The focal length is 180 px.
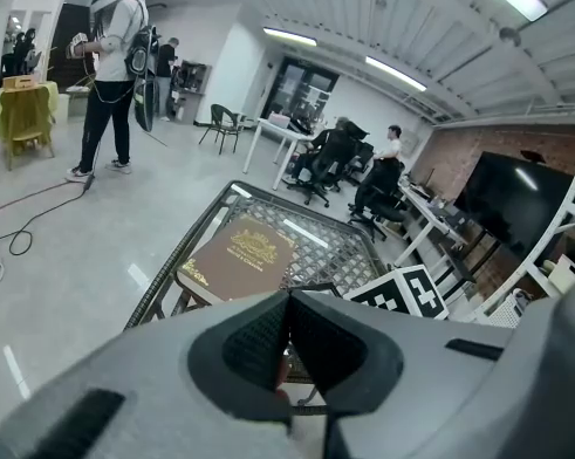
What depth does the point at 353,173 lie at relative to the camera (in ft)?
15.146

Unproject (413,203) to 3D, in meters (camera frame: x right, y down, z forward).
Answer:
(1.770, -0.323, 2.150)

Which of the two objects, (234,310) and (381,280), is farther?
(381,280)

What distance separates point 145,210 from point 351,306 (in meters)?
1.514

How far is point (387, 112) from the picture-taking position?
3561mm

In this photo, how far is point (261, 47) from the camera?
2.938 meters

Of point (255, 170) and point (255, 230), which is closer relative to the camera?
point (255, 230)

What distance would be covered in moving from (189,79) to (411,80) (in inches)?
170.01

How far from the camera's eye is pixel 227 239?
1.112ft

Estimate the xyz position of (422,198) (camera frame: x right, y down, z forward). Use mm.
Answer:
(2256, -457, 2513)

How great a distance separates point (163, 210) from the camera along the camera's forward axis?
3.931 ft

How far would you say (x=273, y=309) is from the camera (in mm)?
84

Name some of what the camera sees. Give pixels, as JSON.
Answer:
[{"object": "standing person", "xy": [111, 72]}]

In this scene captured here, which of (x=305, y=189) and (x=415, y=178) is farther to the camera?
(x=415, y=178)

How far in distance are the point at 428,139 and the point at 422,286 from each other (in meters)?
5.440

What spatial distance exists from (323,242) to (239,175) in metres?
1.920

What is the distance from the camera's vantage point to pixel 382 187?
228.0 centimetres

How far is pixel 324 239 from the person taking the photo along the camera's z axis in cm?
60.4
